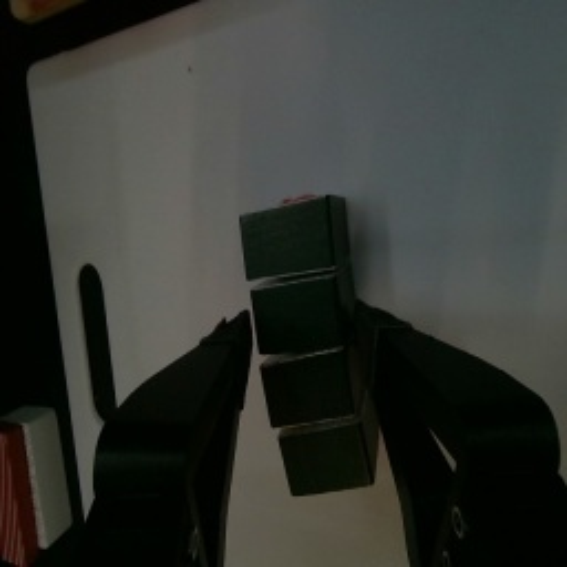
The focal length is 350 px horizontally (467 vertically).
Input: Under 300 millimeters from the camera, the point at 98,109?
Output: yes
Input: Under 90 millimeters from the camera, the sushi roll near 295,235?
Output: no
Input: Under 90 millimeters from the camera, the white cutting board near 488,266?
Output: no
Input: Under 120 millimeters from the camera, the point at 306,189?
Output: no
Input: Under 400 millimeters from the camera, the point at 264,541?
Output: yes
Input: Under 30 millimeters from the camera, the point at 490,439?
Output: no
